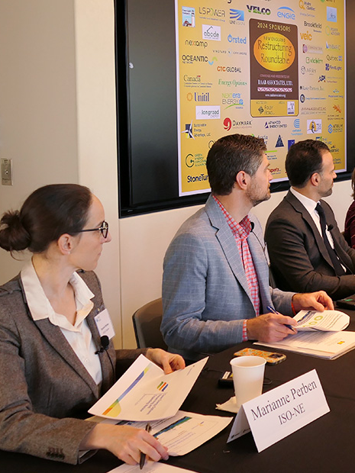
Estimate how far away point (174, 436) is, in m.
1.377
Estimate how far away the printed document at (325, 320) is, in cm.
205.9
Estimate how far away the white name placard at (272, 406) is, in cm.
134.9
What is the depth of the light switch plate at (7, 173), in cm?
298.8
